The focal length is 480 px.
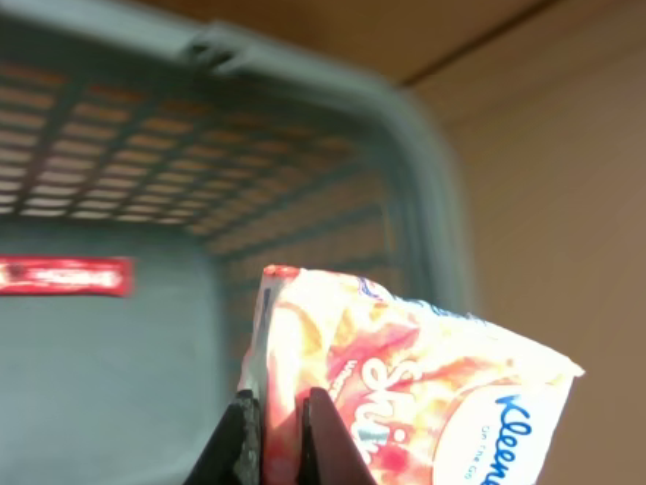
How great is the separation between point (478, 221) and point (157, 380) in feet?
1.280

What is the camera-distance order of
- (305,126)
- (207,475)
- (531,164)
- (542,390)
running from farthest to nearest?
1. (531,164)
2. (305,126)
3. (542,390)
4. (207,475)

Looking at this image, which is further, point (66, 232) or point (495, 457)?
point (66, 232)

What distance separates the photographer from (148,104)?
0.772 ft

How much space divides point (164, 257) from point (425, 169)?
0.257 m

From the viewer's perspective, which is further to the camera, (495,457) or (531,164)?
(531,164)

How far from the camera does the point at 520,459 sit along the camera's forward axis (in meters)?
0.124

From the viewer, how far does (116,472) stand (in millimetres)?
370

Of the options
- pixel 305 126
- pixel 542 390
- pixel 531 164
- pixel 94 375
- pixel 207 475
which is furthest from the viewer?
pixel 531 164

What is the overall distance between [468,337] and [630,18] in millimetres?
469

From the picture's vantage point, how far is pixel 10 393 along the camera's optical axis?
1.095 ft

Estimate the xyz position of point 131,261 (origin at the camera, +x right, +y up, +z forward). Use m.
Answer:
(-0.170, -0.017, 0.410)

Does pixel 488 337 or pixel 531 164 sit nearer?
pixel 488 337

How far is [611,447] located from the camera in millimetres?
448

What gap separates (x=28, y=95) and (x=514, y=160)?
18.73 inches

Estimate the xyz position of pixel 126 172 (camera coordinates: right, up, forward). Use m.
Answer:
(-0.131, 0.047, 0.307)

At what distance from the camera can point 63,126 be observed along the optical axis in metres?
0.242

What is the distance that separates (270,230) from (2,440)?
0.831ft

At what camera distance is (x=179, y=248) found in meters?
0.443

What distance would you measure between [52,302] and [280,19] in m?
0.307

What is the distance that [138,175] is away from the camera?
0.315 meters

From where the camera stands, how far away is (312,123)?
0.934 ft

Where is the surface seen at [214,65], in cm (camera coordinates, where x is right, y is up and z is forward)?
(-5.0, 8.2, 21.6)
